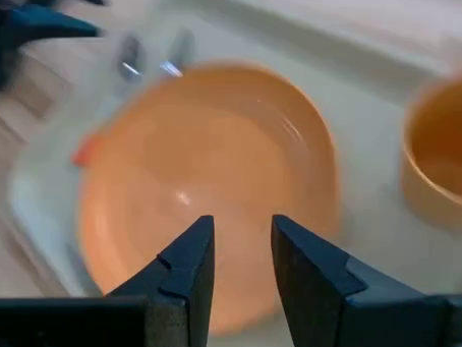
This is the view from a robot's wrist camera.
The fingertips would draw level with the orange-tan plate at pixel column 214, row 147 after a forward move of 22.4 cm.
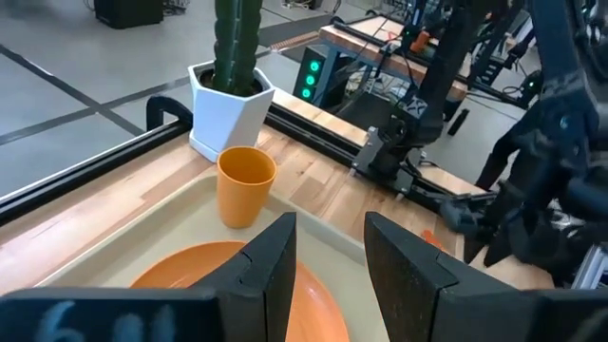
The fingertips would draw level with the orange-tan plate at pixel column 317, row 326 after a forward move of 18.4 cm.
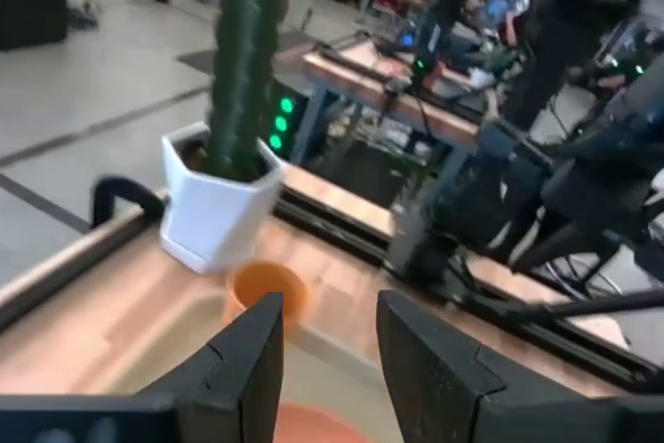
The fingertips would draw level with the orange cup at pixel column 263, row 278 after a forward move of 27.6 cm.
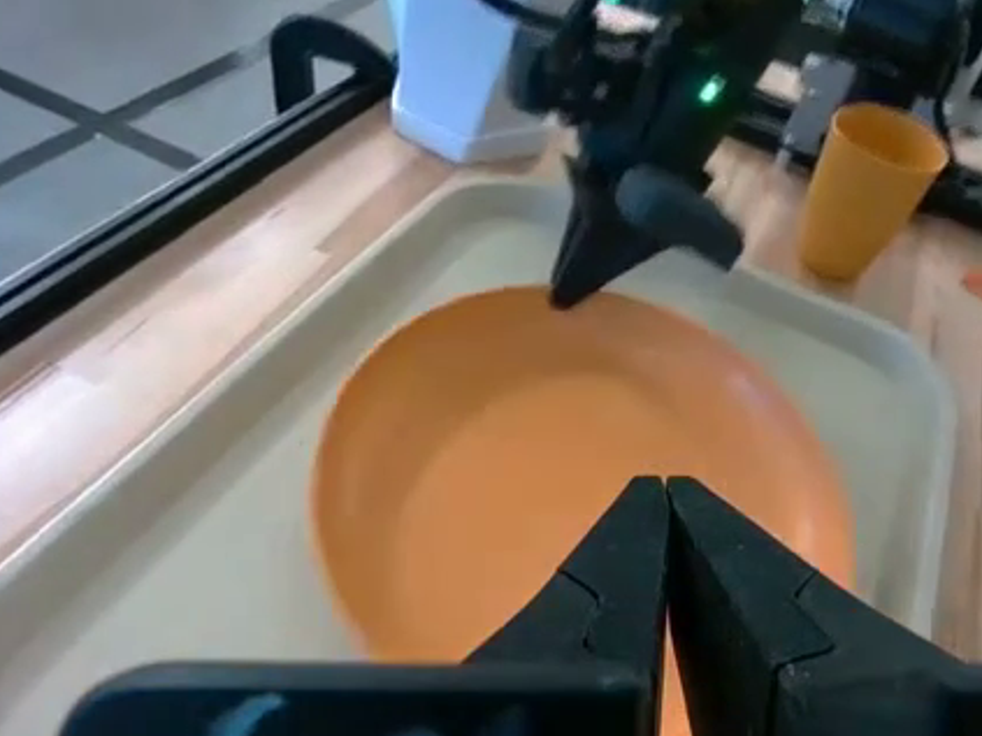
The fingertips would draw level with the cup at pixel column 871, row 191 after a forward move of 40.9 cm.
